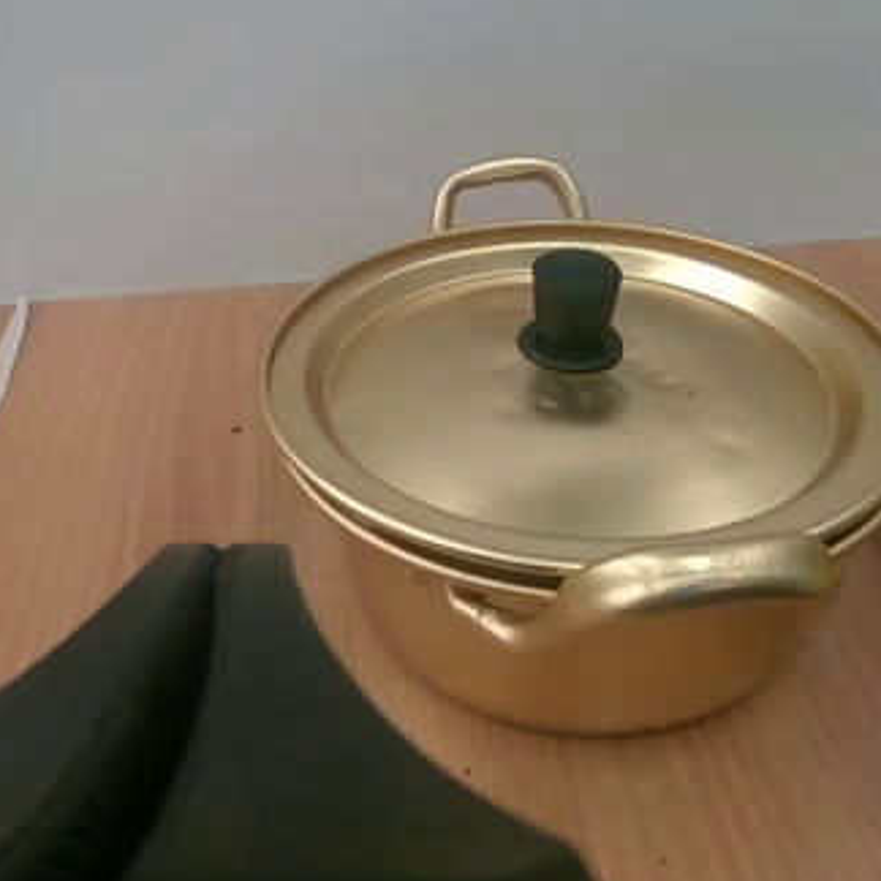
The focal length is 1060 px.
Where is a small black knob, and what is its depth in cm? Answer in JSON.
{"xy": [575, 284], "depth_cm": 26.9}
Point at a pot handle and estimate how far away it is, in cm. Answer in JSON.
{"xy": [672, 577], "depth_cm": 20.5}
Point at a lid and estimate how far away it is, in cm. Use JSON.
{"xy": [526, 395], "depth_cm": 26.9}
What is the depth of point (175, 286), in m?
0.505
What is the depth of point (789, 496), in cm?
23.4
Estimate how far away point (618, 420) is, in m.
0.258
